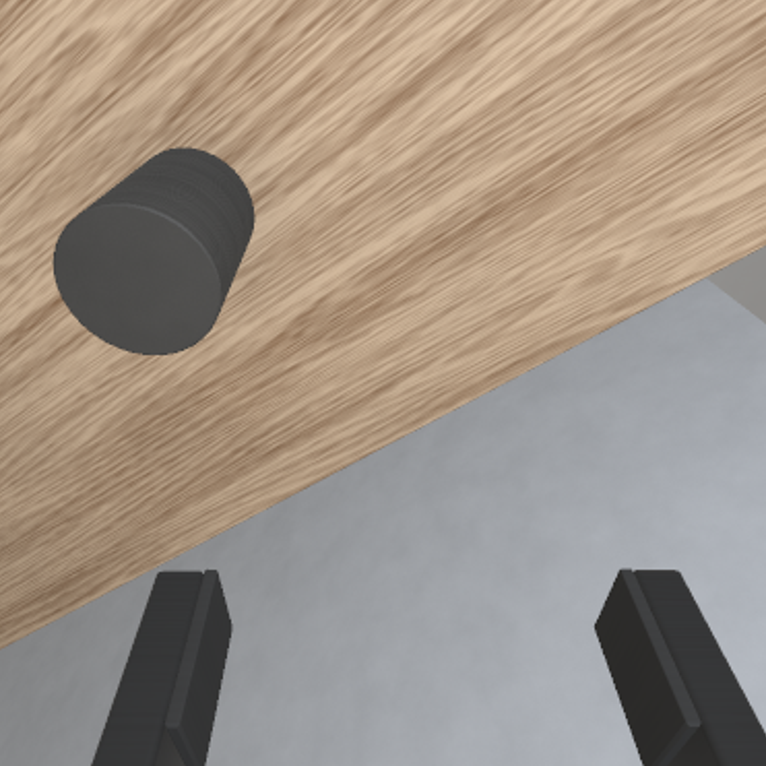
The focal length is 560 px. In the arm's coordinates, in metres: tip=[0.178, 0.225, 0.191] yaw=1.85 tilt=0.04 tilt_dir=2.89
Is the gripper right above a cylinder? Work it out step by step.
Cylinder: pixel (157, 252)
Going straight down, the gripper lands at: (376, 252)
Error right in the picture ≈ -0.074 m
Error up in the picture ≈ 0.032 m
Picture right, in the arm's axes = (cos(yaw), sin(yaw)) = (cos(1.85), sin(1.85)) = (-0.276, 0.961)
Picture up, in the arm's axes = (-sin(yaw), cos(yaw)) = (-0.961, -0.276)
Move = error right * picture right + error up * picture up = -0.074 * (-0.276, 0.961) + 0.032 * (-0.961, -0.276) = (-0.010, -0.080) m
New position = tip + move = (0.178, 0.225) + (-0.010, -0.080) = (0.168, 0.145) m
Length of the move = sqrt((-0.010)^2 + (-0.080)^2) = 0.081 m
Lined up (within 0.02 m)? 0.081 >= 0.02, so no
